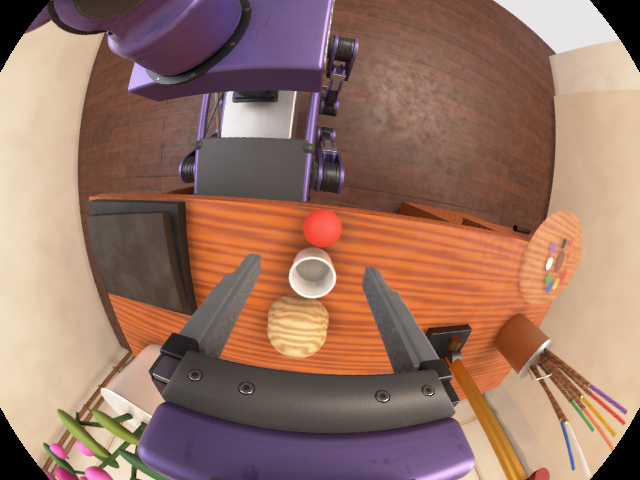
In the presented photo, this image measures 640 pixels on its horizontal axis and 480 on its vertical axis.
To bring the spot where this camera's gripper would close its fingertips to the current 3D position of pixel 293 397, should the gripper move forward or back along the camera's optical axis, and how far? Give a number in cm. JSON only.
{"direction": "back", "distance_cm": 12.1}

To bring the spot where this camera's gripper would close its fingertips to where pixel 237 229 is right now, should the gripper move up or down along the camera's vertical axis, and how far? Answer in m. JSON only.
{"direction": "up", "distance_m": 0.042}

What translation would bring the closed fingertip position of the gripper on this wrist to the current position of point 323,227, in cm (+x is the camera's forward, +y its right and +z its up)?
(12.2, 1.0, 4.1)

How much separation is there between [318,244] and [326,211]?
47mm

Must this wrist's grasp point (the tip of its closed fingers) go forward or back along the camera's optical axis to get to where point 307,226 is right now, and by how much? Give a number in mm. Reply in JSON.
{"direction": "forward", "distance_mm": 131}

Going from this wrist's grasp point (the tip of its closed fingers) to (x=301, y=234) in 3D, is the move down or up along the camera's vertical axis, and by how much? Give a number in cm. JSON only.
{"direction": "up", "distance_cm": 3.3}

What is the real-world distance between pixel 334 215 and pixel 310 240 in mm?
48

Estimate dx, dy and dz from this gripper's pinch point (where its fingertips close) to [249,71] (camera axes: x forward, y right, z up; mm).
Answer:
(14, -72, 210)

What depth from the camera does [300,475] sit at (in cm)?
2.5

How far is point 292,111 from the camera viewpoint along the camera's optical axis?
0.500 metres

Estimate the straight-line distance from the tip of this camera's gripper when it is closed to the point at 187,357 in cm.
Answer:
12.2

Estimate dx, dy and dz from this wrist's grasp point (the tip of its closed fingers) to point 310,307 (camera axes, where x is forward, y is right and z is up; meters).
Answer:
(0.204, -0.011, -0.095)

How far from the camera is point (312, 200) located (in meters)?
1.092

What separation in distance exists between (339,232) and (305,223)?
0.049 meters

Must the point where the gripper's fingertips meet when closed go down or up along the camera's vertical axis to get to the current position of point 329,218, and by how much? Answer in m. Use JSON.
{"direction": "up", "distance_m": 0.053}

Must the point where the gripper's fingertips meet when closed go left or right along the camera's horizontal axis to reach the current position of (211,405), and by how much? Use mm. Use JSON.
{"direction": "left", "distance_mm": 21}

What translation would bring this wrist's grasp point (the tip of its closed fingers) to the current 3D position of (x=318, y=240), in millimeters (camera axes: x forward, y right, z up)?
(129, 4, 23)

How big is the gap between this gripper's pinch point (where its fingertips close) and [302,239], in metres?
0.195

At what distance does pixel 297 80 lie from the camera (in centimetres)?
20.9

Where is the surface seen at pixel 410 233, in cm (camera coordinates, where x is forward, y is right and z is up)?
(35.9, 15.8, 1.1)
